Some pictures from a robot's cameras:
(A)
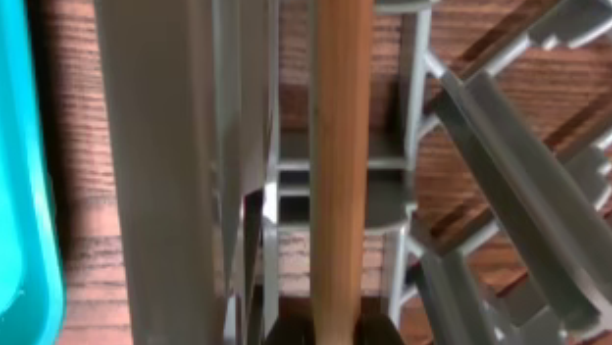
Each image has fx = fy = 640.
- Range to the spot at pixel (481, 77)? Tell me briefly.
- Somewhere near 147 millimeters.
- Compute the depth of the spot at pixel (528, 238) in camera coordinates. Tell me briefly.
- About 104 millimeters.
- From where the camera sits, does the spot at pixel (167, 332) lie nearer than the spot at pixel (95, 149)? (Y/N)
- Y
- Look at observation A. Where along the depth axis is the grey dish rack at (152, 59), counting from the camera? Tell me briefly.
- 57 millimeters.
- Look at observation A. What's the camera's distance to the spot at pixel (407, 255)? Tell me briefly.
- Around 174 millimeters.
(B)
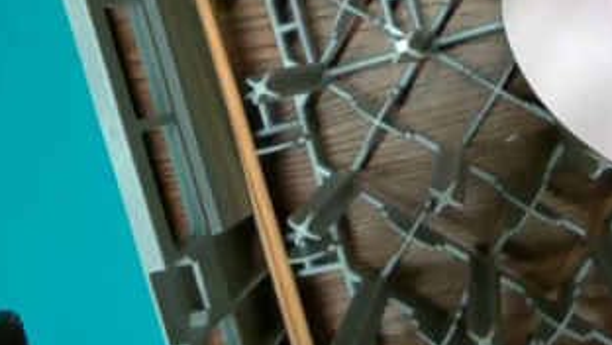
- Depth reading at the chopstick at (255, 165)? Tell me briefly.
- Roughly 299 millimeters.
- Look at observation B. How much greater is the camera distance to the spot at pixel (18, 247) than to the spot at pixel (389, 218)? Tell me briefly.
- Estimated 79 millimeters.
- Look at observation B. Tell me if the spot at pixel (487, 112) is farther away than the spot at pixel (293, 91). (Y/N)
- Y
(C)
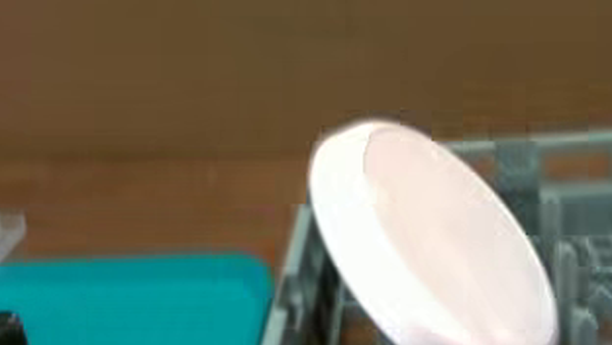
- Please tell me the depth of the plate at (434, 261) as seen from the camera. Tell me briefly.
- Depth: 337 millimeters.
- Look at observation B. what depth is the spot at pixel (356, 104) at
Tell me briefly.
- Approximately 296 millimeters.
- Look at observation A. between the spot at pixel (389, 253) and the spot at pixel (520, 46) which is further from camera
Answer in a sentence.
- My answer is the spot at pixel (389, 253).
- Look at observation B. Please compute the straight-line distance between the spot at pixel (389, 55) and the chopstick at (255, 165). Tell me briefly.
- Around 80 millimeters.
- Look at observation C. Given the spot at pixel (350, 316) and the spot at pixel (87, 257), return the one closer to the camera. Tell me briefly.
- The spot at pixel (350, 316), I think.
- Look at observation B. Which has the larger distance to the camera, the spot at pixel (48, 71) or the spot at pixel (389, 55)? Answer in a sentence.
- I think the spot at pixel (48, 71).
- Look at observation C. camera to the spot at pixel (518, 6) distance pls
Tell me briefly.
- About 559 millimeters.
